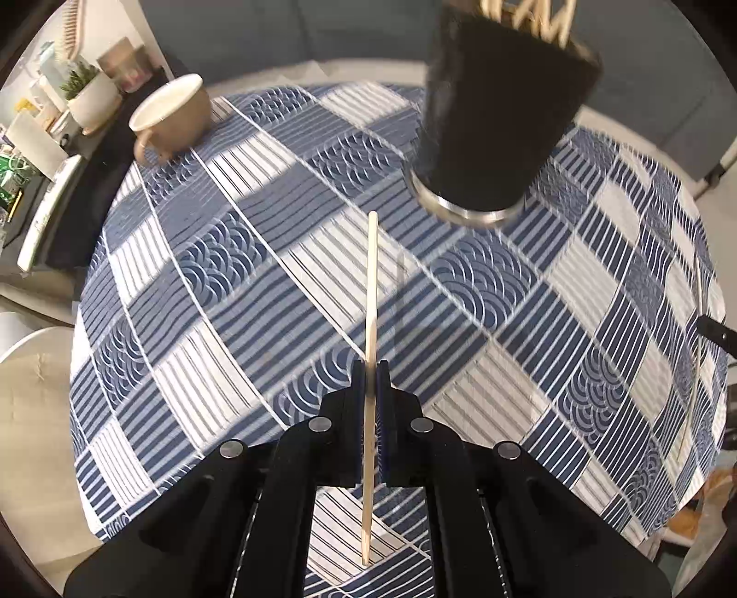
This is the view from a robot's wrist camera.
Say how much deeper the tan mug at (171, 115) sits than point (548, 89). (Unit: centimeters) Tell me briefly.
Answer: Looks like 10.0 cm.
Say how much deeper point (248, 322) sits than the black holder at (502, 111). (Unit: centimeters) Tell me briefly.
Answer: Looks like 7.9 cm.
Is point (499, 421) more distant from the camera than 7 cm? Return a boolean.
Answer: True
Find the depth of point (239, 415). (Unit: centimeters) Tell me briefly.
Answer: Point (239, 415) sits about 17.5 cm away.
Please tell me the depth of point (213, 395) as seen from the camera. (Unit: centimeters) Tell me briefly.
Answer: It's 17.8 cm away.
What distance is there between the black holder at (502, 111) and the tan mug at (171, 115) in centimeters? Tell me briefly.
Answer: They're about 29.8 cm apart.
